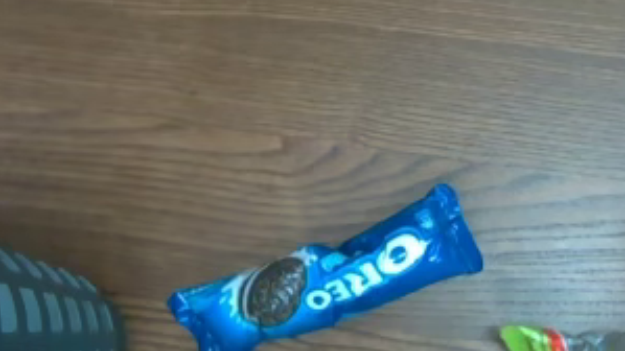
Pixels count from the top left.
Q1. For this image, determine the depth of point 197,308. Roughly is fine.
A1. Maybe 0.44 m.

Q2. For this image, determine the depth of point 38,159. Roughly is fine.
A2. Maybe 0.52 m.

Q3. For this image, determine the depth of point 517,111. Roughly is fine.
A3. Maybe 0.46 m.

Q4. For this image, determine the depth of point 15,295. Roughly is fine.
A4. Maybe 0.34 m.

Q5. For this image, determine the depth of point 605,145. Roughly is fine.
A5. Maybe 0.44 m.

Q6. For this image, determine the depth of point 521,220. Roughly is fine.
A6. Maybe 0.44 m.

